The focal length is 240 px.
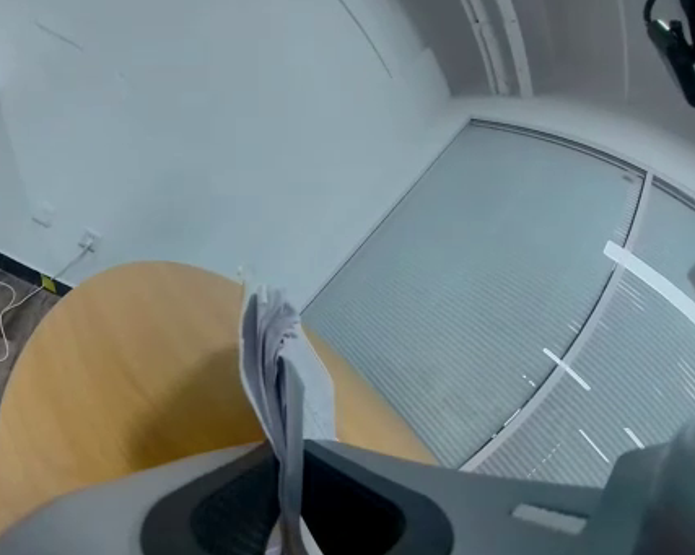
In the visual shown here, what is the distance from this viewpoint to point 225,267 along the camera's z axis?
1.280m

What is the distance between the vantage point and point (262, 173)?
1200mm

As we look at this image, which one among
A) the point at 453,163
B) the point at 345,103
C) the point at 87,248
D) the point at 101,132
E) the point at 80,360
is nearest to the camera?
the point at 80,360

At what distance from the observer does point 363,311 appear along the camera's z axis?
123.0cm

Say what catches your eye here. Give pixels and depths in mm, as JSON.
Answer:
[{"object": "table", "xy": [109, 383], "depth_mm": 116}]

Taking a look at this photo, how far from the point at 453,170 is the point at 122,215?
177.9 centimetres

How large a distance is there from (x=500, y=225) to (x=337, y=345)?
0.968 metres

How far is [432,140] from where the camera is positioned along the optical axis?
5.391ft

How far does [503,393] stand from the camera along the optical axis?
30.91 inches

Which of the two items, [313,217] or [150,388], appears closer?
[150,388]

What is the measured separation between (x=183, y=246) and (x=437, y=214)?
1339mm

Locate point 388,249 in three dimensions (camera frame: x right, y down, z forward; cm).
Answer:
(21.9, -15.0, 136.5)

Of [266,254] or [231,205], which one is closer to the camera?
[231,205]

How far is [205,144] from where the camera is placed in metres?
0.985

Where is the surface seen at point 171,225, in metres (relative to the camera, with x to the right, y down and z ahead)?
(-0.843, -0.294, 1.024)

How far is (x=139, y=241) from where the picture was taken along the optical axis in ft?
3.112

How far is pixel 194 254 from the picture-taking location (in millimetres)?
1148

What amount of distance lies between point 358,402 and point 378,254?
0.925 metres
